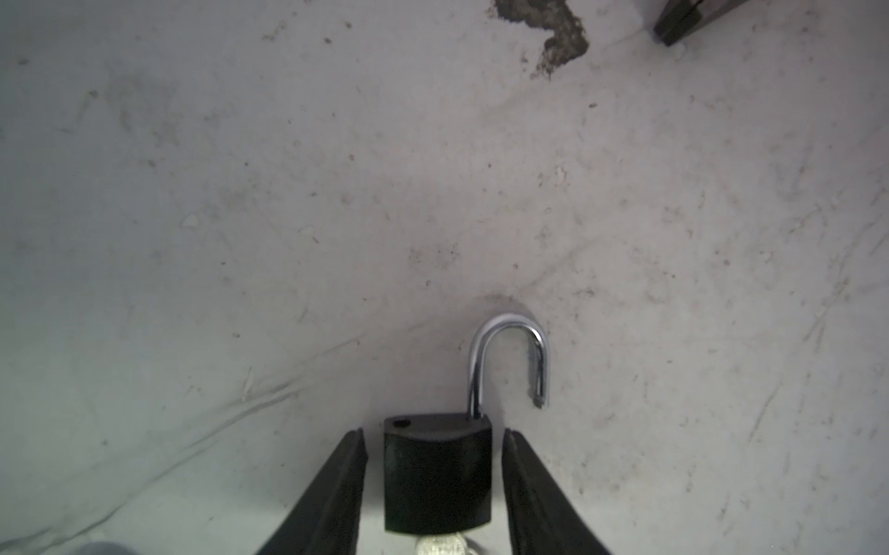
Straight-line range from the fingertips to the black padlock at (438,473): 0.8 centimetres.
